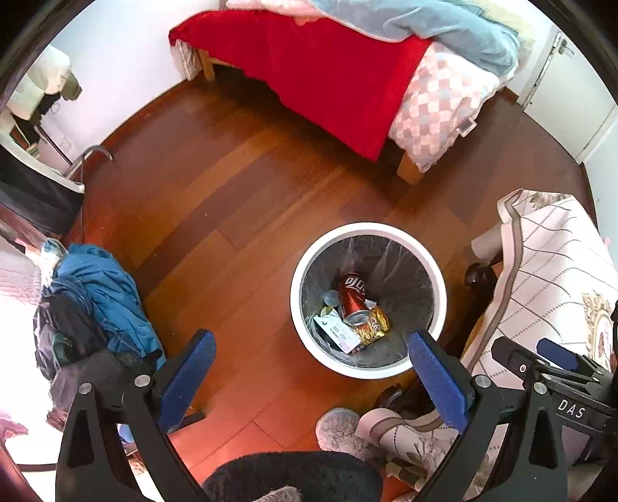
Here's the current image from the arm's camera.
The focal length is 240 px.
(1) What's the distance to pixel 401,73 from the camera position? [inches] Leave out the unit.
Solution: 16.0
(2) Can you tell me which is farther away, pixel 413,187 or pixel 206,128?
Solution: pixel 206,128
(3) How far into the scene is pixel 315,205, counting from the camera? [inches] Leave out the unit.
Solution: 28.4
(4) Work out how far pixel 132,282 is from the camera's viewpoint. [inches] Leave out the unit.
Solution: 22.8
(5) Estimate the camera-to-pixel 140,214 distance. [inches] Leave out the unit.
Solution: 28.6
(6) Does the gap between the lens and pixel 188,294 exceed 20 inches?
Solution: yes
